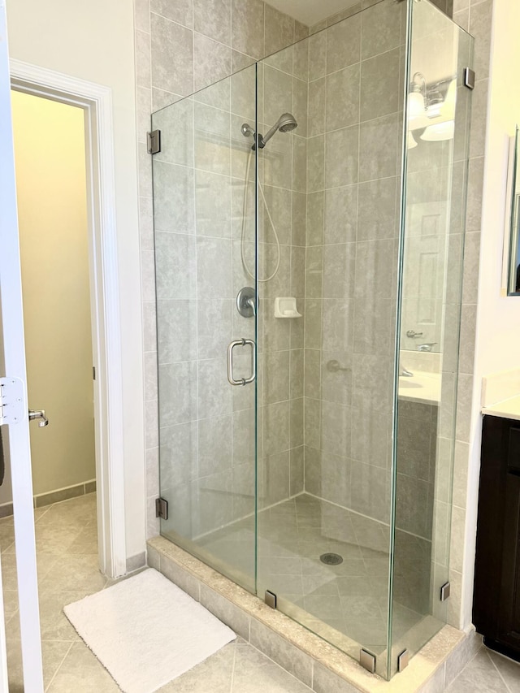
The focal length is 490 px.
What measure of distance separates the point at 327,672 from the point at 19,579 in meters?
1.01

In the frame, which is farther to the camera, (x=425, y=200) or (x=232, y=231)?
(x=232, y=231)

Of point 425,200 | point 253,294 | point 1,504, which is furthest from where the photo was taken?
point 1,504

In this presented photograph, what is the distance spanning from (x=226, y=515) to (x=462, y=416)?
44.4 inches

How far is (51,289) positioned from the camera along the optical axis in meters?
3.09

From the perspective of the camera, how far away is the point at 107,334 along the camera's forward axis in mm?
2209

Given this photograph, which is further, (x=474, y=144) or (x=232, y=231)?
(x=232, y=231)

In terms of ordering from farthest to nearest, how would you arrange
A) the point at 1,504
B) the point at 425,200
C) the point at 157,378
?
the point at 1,504, the point at 157,378, the point at 425,200

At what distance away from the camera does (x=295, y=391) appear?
2.04 meters

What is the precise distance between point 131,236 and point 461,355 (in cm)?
151

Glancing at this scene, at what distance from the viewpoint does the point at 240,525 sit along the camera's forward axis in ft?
7.01

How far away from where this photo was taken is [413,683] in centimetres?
152

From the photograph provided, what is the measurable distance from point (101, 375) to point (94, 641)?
108cm

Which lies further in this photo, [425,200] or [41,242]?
[41,242]

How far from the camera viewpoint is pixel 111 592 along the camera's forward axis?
7.23ft

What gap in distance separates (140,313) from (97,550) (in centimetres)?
131

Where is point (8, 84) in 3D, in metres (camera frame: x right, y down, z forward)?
(-0.62, -0.65, 1.21)

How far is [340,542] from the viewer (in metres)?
1.87

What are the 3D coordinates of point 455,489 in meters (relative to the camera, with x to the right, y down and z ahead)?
(0.72, 0.53, 1.79)

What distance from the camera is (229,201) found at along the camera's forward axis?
209 centimetres

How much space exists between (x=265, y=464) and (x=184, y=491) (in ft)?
1.80

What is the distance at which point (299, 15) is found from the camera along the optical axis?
2.85 metres

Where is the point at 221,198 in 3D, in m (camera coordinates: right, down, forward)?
(-0.17, -0.65, 2.13)
